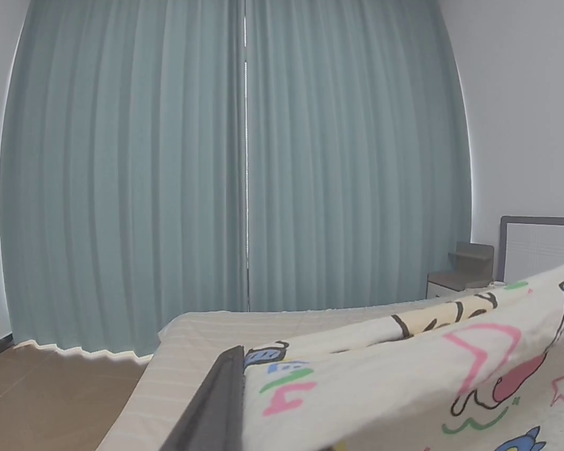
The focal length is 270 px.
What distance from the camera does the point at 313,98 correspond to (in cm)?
158.4

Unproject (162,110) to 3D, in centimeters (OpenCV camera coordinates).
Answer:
(-68.4, -67.3, 141.0)

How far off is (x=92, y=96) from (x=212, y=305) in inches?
58.23

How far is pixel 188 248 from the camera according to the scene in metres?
1.48

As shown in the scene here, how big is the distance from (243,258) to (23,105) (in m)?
1.79

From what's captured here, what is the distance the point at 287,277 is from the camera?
5.215 feet

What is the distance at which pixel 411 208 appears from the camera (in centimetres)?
174.8

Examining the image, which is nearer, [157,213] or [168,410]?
[168,410]

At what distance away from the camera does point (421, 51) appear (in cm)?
173.8

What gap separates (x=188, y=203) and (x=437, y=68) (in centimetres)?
204.6

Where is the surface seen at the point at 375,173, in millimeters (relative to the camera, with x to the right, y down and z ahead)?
(593, -321, 1679)

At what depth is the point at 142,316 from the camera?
1.46 m

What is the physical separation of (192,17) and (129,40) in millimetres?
432

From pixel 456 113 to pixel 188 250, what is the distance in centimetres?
212.7

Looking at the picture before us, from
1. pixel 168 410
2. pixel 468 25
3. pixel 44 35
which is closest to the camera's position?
pixel 168 410

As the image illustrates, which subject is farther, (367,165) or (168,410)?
(367,165)

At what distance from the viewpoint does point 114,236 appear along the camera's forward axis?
1.41 meters

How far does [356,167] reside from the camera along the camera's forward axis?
1654mm

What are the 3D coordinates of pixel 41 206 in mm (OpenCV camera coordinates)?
(-1479, -103, 1302)

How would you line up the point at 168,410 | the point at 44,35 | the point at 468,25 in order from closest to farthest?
the point at 168,410 → the point at 44,35 → the point at 468,25

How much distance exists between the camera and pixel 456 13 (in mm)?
1630

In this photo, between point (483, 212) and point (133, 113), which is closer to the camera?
point (133, 113)

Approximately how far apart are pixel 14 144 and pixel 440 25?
10.931 feet
